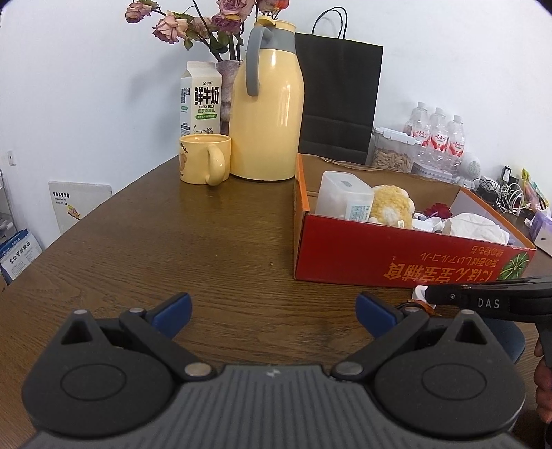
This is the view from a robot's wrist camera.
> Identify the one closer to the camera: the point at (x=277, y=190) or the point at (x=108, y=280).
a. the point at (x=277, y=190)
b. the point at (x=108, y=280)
b.
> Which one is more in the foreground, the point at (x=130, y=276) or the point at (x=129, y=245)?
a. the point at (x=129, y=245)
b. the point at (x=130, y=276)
b.
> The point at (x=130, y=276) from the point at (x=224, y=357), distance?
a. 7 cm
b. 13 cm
b.
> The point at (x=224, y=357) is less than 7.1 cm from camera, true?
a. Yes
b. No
b.
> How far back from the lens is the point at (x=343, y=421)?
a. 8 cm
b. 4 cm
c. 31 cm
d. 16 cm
b.
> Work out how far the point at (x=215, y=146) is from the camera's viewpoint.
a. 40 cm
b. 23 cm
a.
